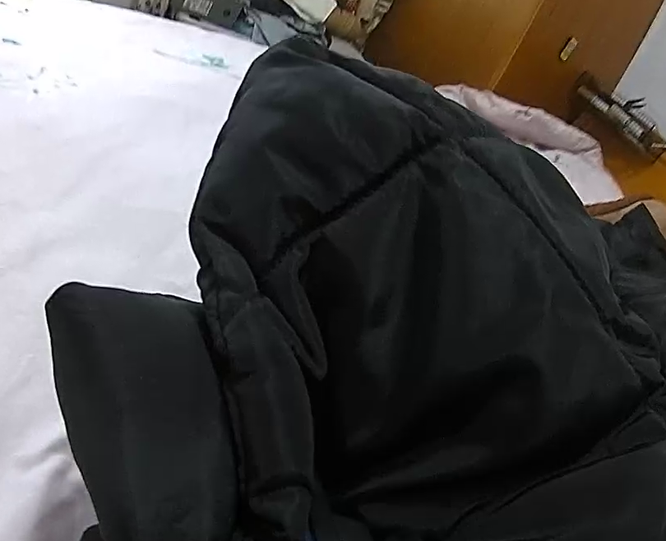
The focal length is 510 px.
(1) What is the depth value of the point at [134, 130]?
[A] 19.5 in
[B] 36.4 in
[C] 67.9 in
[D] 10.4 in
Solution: [A] 19.5 in
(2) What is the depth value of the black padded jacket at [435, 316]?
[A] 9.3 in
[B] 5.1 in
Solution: [B] 5.1 in
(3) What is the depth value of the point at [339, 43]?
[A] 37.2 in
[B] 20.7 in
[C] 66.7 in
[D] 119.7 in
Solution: [C] 66.7 in
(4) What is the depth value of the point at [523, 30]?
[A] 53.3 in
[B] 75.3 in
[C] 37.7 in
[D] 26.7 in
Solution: [A] 53.3 in
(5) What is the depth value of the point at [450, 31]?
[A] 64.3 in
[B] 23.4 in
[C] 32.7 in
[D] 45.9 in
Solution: [A] 64.3 in
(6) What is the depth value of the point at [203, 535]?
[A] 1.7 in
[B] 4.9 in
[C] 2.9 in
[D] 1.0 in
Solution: [C] 2.9 in
